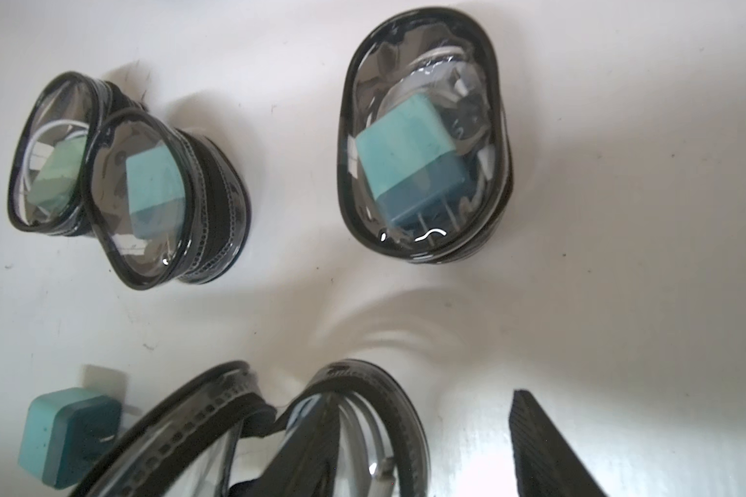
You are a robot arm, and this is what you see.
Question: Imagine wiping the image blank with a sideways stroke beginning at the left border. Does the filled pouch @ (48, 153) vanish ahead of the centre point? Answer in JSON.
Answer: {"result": "yes"}

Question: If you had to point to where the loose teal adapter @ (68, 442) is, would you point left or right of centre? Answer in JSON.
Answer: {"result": "left"}

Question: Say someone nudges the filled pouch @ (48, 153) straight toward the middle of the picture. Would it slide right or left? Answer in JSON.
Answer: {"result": "right"}

